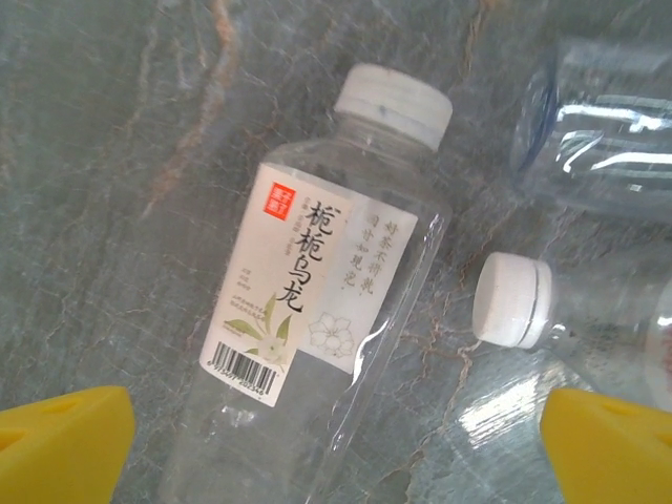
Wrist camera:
1. Give the depth of the white-label tea bottle at [315, 315] relative to the camera. I need it in millimetres.
145 mm.
2. Between point [449, 380] and the white-label tea bottle at [315, 315], how far is it, in millimetres?
82 mm.
3. How far is point [434, 234] from me, looking through this camera, in millimetres?
171 mm.
